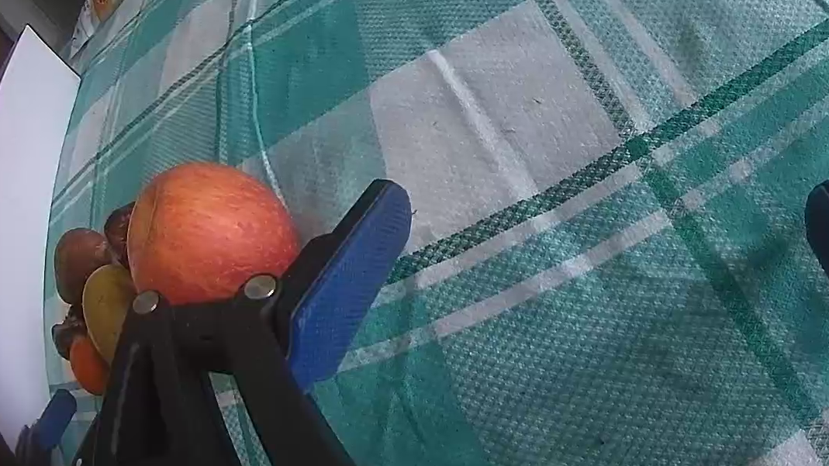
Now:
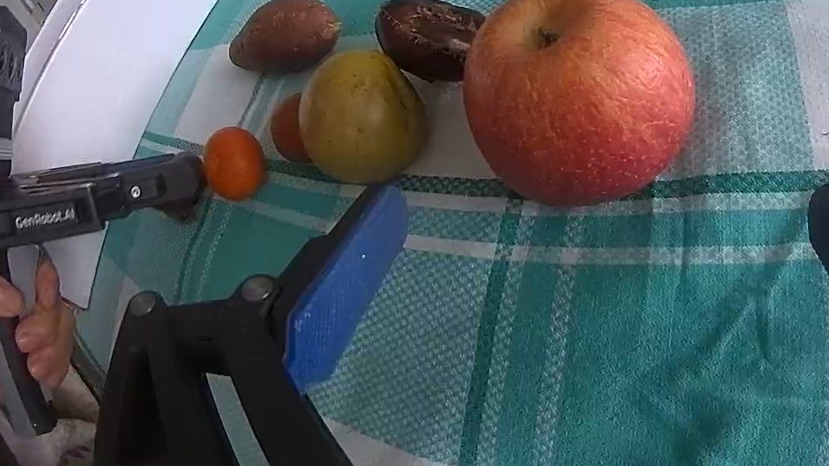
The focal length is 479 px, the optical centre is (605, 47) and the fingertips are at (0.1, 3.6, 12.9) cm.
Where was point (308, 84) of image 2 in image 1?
[84, 310]
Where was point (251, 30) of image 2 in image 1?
[58, 270]
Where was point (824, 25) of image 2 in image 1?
[402, 97]
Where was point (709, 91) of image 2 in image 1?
[315, 208]
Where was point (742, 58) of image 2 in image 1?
[335, 164]
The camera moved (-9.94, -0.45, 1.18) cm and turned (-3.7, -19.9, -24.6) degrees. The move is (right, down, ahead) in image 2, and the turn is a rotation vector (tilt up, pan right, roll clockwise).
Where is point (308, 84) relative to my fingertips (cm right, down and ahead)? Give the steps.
Match in image 1: (84, 310)
Lens distortion: too large to triangulate
Estimated depth ≈ 14.6 cm
Right of the camera ≈ -10.6 cm
Down from the camera ≈ 1.3 cm
Offset = (right, down, depth) − fingertips = (-10.6, 1.3, 14.6) − (0.1, 3.6, 12.9) = (-10.7, -2.3, 1.7) cm
Between the fingers? no
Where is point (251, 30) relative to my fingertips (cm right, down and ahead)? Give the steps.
Match in image 1: (58, 270)
Lens distortion: too large to triangulate
Estimated depth ≈ 19.8 cm
Right of the camera ≈ -18.3 cm
Down from the camera ≈ -0.9 cm
Offset = (right, down, depth) − fingertips = (-18.3, -0.9, 19.8) − (0.1, 3.6, 12.9) = (-18.4, -4.5, 6.9) cm
Between the fingers? no
